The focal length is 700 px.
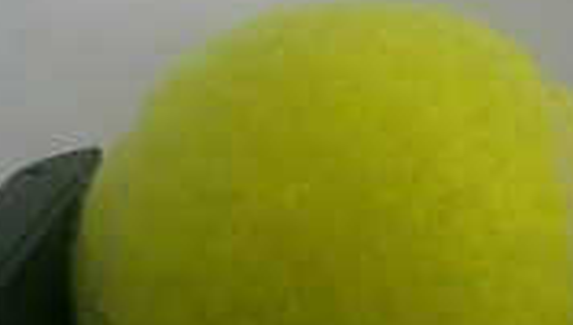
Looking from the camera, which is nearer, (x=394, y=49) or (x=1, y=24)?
(x=394, y=49)

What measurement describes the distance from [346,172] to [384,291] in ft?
0.04

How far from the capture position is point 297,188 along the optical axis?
6.6 cm

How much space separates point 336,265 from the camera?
0.06m

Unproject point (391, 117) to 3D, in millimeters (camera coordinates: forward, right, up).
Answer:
(68, 10, 4)

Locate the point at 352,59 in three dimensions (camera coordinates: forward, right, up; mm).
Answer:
(73, 7, 11)

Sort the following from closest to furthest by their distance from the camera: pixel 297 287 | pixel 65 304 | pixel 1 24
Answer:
pixel 297 287 → pixel 65 304 → pixel 1 24

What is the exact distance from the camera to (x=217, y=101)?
74 mm

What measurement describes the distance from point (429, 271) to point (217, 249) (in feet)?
0.07

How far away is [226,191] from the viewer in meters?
0.07

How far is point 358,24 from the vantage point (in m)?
0.08

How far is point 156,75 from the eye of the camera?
12.4 cm

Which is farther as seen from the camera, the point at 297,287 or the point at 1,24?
the point at 1,24

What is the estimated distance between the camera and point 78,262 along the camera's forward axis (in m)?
0.08

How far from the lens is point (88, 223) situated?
8.2 centimetres

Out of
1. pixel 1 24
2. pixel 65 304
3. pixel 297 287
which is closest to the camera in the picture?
pixel 297 287

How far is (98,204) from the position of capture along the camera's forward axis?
0.08m

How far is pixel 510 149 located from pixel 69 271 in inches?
2.07

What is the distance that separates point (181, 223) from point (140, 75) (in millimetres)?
61

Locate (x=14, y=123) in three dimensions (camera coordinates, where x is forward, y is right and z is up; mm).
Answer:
(123, -47, 7)
